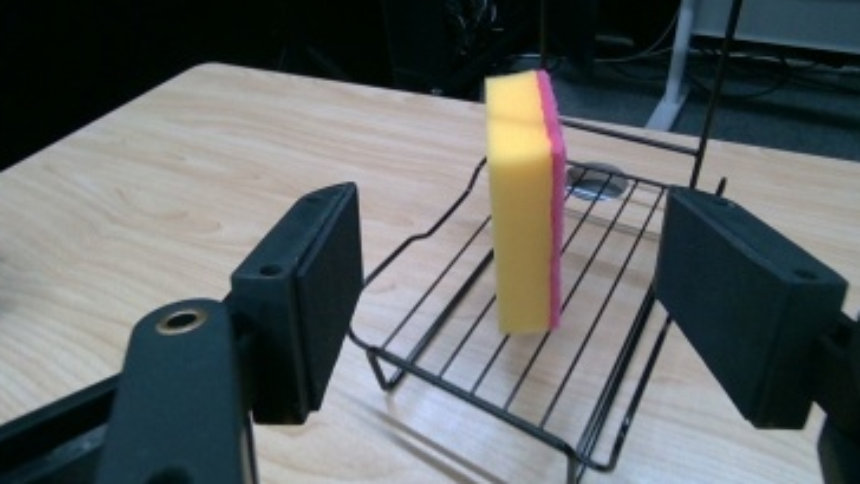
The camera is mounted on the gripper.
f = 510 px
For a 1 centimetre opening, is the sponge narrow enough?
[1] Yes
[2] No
2

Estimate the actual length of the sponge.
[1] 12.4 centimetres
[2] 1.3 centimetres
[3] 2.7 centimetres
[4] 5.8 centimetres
1

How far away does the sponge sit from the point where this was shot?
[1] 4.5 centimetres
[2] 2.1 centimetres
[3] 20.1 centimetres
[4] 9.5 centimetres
3

